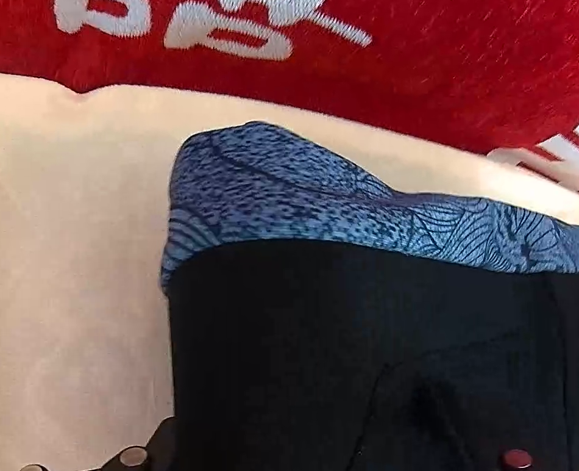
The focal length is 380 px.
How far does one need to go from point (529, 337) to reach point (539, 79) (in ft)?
0.559

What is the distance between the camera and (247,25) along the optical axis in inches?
6.82

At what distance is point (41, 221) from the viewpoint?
16.3cm

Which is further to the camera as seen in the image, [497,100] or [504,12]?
[497,100]

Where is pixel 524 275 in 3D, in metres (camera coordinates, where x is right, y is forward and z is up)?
(0.110, 0.153, -0.016)

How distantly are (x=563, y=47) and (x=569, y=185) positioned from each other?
22.0cm

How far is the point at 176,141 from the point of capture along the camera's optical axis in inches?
7.79

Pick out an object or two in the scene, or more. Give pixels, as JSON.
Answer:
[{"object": "folded black pants", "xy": [354, 333]}]

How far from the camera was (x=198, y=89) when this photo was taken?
21.0 cm

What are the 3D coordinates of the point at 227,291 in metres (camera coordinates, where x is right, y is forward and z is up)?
(-0.016, 0.097, -0.014)

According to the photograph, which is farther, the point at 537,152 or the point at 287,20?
the point at 537,152

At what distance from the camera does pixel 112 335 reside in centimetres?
15.4

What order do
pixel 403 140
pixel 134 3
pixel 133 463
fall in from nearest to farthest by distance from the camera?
1. pixel 133 463
2. pixel 134 3
3. pixel 403 140

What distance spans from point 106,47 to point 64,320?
5.72 inches

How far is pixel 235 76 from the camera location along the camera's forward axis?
20.3 cm

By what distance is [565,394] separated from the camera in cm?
13.3

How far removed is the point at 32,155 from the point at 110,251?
7.9cm

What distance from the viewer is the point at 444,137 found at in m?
0.258
